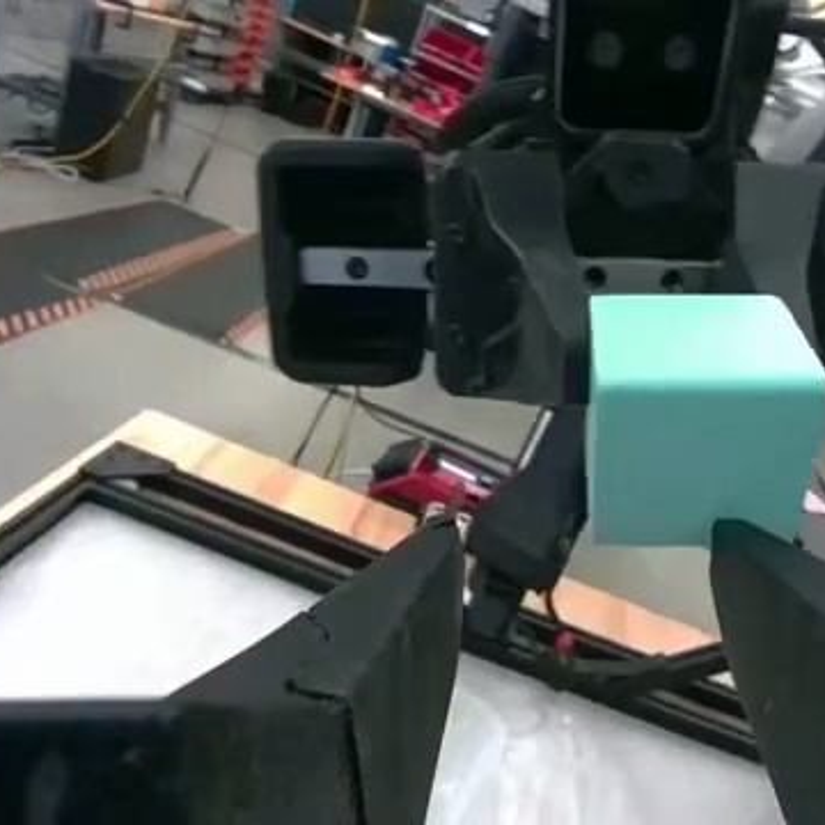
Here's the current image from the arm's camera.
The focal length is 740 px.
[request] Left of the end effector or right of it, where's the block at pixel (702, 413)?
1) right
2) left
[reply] 1
